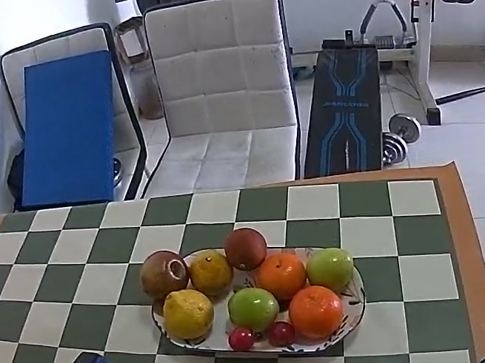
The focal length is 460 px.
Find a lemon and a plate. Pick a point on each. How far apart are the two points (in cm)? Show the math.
Lemon: pixel (186, 309), depth ≈ 52.3 cm
Plate: pixel (215, 342), depth ≈ 54.7 cm
Difference in the image plane ≈ 5.4 cm
Depth difference = 54.7 − 52.3 = 2.4 cm
Straight-line distance = √(difference in the image plane² + depth difference²) = √(5.4² + 2.4²) = 5.9 cm
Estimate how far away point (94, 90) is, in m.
1.143
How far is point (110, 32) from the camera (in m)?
1.159
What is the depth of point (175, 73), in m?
1.234
